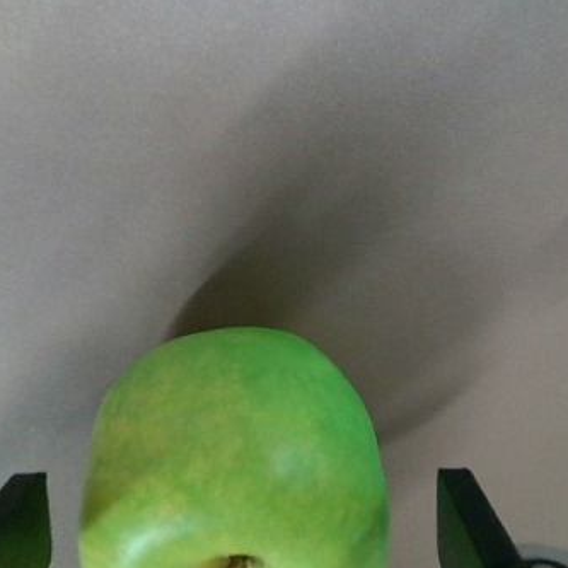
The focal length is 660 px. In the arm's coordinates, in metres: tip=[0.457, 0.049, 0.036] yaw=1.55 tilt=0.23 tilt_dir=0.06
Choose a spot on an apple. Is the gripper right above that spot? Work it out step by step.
Apple: pixel (236, 522)
Where the gripper would land: (243, 483)
Offset right in the image ≈ -0.001 m
Offset up in the image ≈ 0.005 m, ignoring height (the point only appears below the landing spot because of the viewpoint)
Image right, in the arm's axes = (cos(yaw), sin(yaw)) = (cos(1.55), sin(1.55)) = (0.021, 1.000)
Image up, in the arm's axes = (-sin(yaw), cos(yaw)) = (-1.000, 0.021)
Move = offset right × image right + offset up × image up = -0.001 × (0.021, 1.000) + 0.005 × (-1.000, 0.021) = (-0.005, -0.001) m
Goal = tip + move = (0.457, 0.049) + (-0.005, -0.001) = (0.452, 0.048) m
Distance to move = √((-0.005)² + (-0.001)²) = 0.005 m
Lined up (within 0.02 m)? 0.005 < 0.02, so yes
